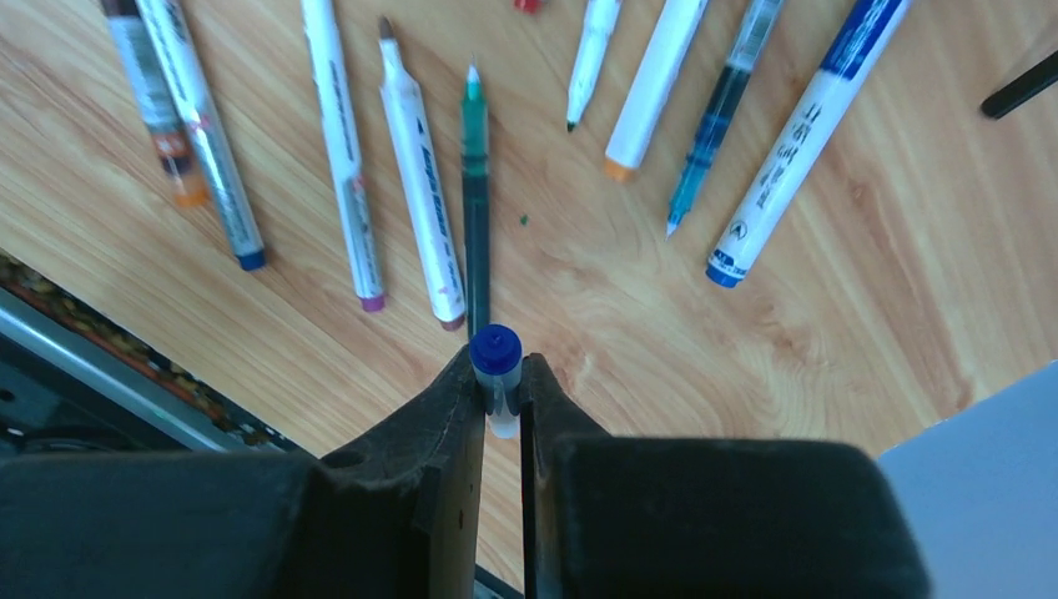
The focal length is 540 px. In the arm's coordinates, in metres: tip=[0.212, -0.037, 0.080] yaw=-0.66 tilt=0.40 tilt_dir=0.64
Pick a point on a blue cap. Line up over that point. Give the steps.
Blue cap: at (494, 343)
Spot straight below the gripper: (490, 267)
Gap right in the image ≈ -0.003 m
Gap up in the image ≈ 0.027 m (measured in the arm's xy plane; from this camera angle, the point appears below the landing spot)
Image right, in the arm's axes = (cos(yaw), sin(yaw)) = (cos(-0.66), sin(-0.66)) = (0.790, -0.613)
Image up, in the arm's axes = (-sin(yaw), cos(yaw)) = (0.613, 0.790)
Move = gap right × image right + gap up × image up = -0.003 × (0.790, -0.613) + 0.027 × (0.613, 0.790) = (0.014, 0.023) m
Target = tip + move = (0.212, -0.037) + (0.014, 0.023) = (0.226, -0.014) m
Length of the move = √(0.014² + 0.023²) = 0.027 m
Lined up to begin with (within 0.02 m)? 0.027 ≥ 0.02, so no
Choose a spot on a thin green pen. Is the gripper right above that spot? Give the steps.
Thin green pen: at (475, 106)
Spot straight below the gripper: (490, 267)
Gap right in the image ≈ -0.003 m
Gap up in the image ≈ 0.059 m
Image right, in the arm's axes = (cos(yaw), sin(yaw)) = (cos(-0.66), sin(-0.66)) = (0.790, -0.613)
Image up, in the arm's axes = (-sin(yaw), cos(yaw)) = (0.613, 0.790)
Move = gap right × image right + gap up × image up = -0.003 × (0.790, -0.613) + 0.059 × (0.613, 0.790) = (0.034, 0.048) m
Target = tip + move = (0.212, -0.037) + (0.034, 0.048) = (0.246, 0.011) m
Length of the move = √(0.034² + 0.048²) = 0.059 m
Lined up (within 0.02 m)? 0.059 ≥ 0.02, so no
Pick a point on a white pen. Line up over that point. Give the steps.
White pen: at (321, 28)
Spot straight below the gripper: (490, 267)
Gap right in the image ≈ -0.048 m
Gap up in the image ≈ 0.083 m
Image right, in the arm's axes = (cos(yaw), sin(yaw)) = (cos(-0.66), sin(-0.66)) = (0.790, -0.613)
Image up, in the arm's axes = (-sin(yaw), cos(yaw)) = (0.613, 0.790)
Move = gap right × image right + gap up × image up = -0.048 × (0.790, -0.613) + 0.083 × (0.613, 0.790) = (0.013, 0.095) m
Target = tip + move = (0.212, -0.037) + (0.013, 0.095) = (0.225, 0.058) m
Length of the move = √(0.013² + 0.095²) = 0.096 m
Lined up to begin with (within 0.02 m)? 0.096 ≥ 0.02, so no
